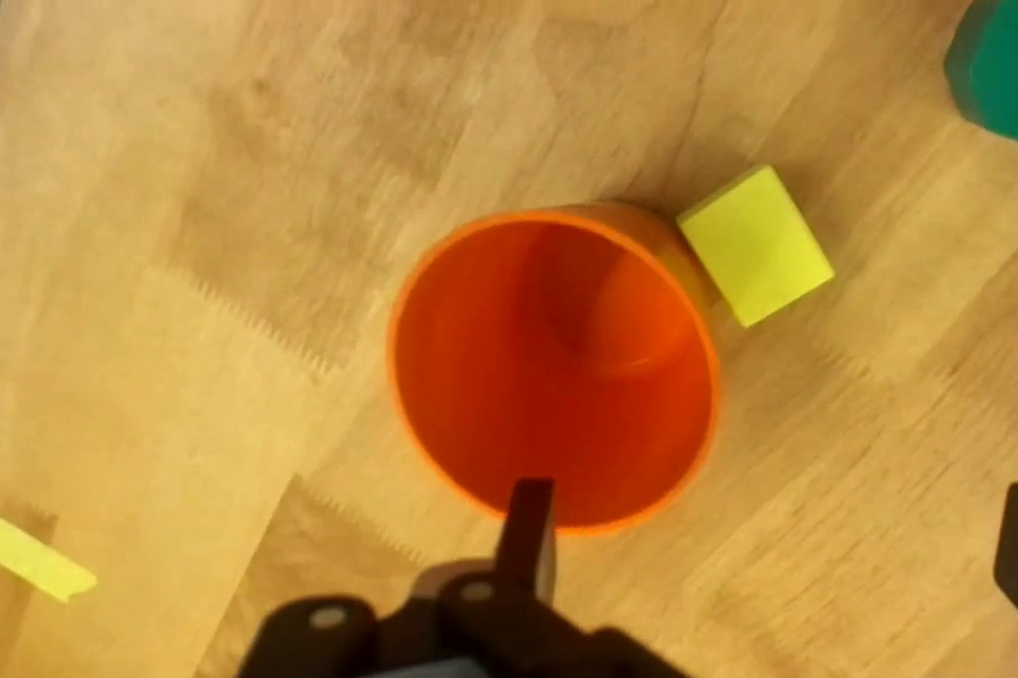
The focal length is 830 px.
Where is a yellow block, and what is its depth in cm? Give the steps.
Location: (746, 229)
Edges: (721, 189), (790, 302)
Size in pixels = sqrt((790 - 721)^2 + (302 - 189)^2) = 132 px
True size ≈ 3.5 cm
Depth = focal length * true size / size in pixels = 830 * 3.5 / 132 = 22.0 cm
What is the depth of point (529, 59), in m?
0.243
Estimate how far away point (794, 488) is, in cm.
28.0
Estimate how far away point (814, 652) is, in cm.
30.4
